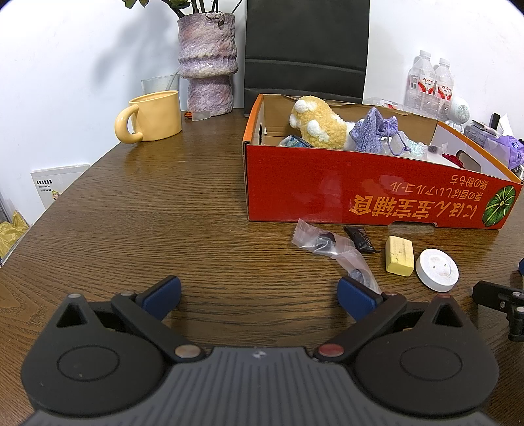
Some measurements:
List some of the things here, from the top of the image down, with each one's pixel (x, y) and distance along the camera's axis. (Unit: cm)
stone vase: [208, 54], 40.0 cm
clear plastic bottle: [445, 82], 43.3 cm
clear plastic bottle: [420, 98], 48.3 cm
clear plastic wrapper: [200, 115], 48.2 cm
yellow mug: [156, 116], 36.3 cm
yellow plush toy: [318, 125], 27.5 cm
clear plastic wrapper: [418, 151], 21.9 cm
red cardboard box: [283, 184], 18.4 cm
small black packet: [358, 234], 19.2 cm
clear plastic wrapper: [313, 239], 18.1 cm
yellow rectangular block: [399, 257], 16.1 cm
white round plastic lid: [435, 268], 15.4 cm

